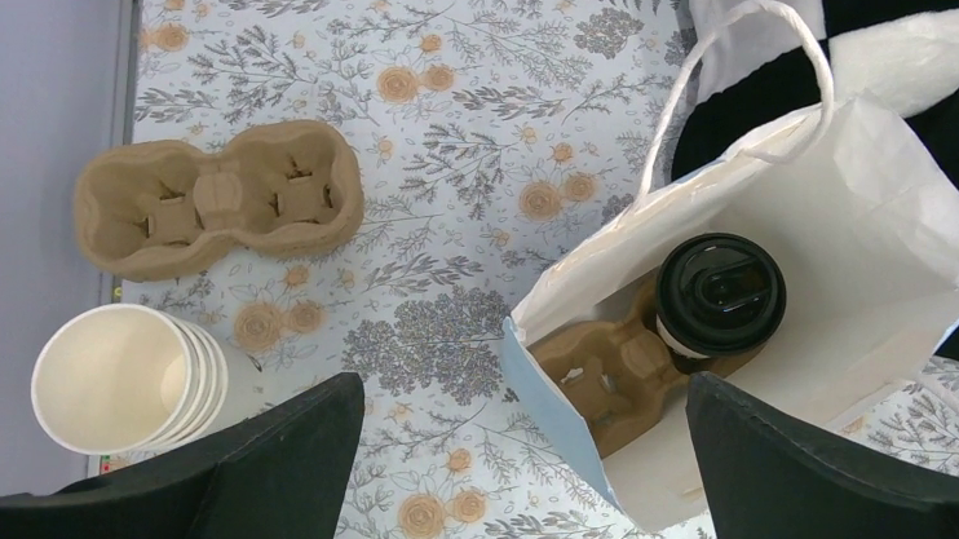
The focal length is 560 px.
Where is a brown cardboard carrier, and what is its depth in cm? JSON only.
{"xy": [173, 203], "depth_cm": 47.1}
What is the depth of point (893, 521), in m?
0.065
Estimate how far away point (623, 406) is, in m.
0.481
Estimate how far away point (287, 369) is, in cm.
48.6
